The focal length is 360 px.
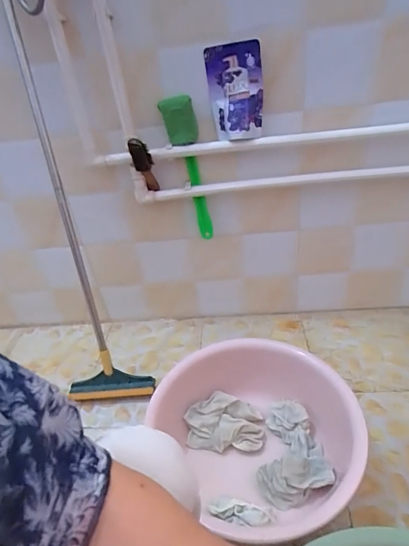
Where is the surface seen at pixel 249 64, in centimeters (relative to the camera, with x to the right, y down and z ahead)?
(9.0, -41.8, 73.0)

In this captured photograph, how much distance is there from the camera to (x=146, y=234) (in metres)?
0.944

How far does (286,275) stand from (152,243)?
1.273 feet

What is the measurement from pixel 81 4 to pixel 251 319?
85.7cm

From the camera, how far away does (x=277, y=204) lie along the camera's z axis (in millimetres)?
896

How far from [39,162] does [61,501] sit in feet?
2.410

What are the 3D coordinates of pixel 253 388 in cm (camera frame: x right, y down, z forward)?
(11.1, 26.2, 83.0)

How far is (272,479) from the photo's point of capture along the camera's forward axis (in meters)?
0.695

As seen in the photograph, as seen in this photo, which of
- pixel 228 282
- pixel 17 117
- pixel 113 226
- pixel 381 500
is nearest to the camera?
pixel 381 500

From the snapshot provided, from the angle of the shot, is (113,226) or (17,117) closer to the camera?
(17,117)

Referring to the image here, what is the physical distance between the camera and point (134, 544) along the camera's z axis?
271 millimetres

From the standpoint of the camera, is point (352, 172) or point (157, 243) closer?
point (352, 172)

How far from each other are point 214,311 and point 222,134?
53.9 centimetres

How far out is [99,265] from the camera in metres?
1.023

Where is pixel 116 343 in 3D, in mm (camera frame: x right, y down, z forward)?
(-260, 207, 1069)

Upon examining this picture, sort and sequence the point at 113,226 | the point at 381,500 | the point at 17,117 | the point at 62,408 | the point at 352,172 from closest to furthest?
the point at 62,408 < the point at 381,500 < the point at 17,117 < the point at 352,172 < the point at 113,226

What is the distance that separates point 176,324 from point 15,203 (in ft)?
1.803

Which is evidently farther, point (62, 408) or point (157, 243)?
point (157, 243)

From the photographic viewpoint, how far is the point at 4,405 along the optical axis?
246mm

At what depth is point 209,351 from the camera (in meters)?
0.845

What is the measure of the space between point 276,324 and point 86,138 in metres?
0.711

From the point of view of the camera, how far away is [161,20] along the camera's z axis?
68.8 cm

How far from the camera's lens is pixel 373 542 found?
1.640 feet
